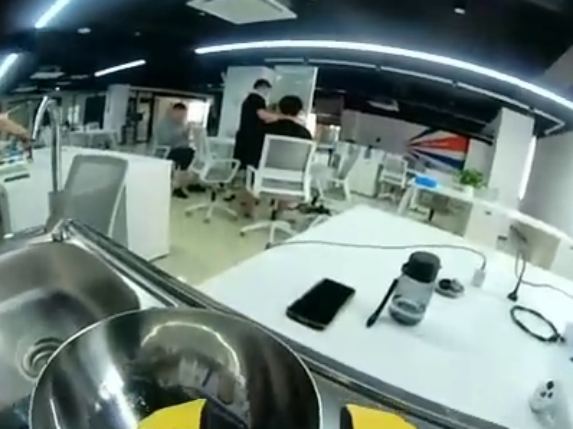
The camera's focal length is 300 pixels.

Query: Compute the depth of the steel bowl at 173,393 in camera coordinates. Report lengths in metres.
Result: 0.2
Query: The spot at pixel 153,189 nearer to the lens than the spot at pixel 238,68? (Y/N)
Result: Y
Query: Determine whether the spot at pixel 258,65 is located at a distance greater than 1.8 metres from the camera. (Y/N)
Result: Y
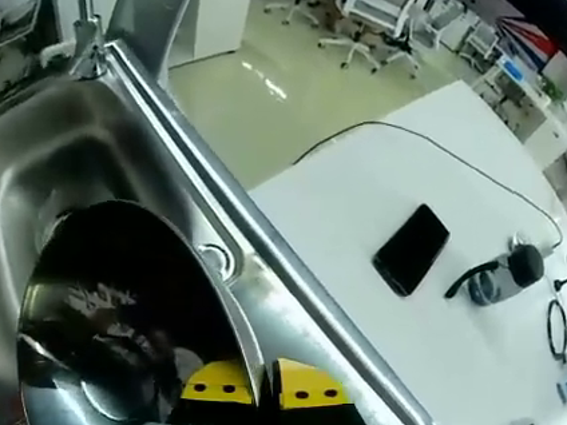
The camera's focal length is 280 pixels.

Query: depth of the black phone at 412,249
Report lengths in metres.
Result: 0.4
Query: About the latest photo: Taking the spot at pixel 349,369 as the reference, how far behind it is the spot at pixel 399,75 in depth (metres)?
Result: 2.2
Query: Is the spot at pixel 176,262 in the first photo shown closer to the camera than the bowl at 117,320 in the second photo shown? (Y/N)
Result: N
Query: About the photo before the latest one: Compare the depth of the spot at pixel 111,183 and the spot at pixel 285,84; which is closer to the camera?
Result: spot at pixel 111,183
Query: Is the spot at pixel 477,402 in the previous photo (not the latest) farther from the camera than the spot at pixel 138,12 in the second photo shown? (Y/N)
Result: N
